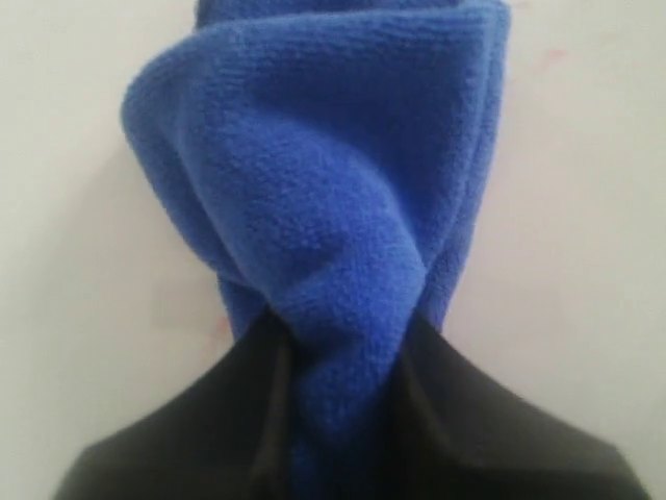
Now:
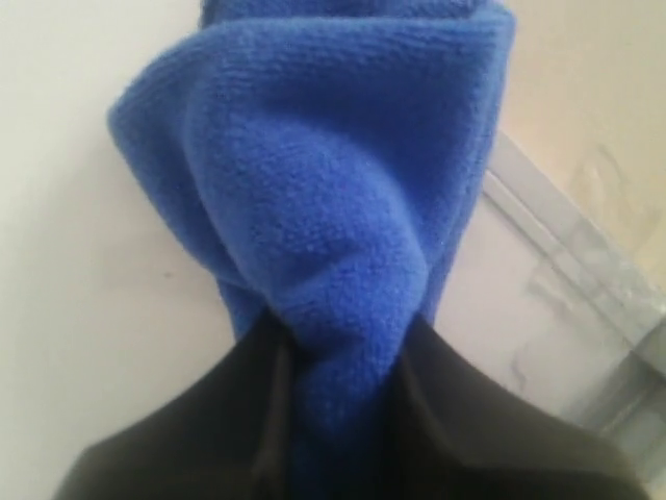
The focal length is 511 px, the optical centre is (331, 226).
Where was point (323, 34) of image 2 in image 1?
moved
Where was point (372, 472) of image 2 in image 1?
moved
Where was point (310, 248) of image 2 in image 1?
moved
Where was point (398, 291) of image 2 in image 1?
moved
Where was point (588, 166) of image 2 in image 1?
out of view
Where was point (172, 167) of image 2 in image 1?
moved
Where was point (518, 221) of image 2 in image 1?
out of view
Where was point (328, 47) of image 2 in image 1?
moved
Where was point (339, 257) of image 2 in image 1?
moved
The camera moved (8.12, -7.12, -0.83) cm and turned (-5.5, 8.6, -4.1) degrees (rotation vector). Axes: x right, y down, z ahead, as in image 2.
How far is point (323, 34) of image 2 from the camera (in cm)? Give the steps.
Same point in image 1: it moved, so can't triangulate
Estimated depth ≈ 8.6 cm
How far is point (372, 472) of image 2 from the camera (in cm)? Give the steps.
Same point in image 1: it moved, so can't triangulate
Estimated depth ≈ 10.1 cm
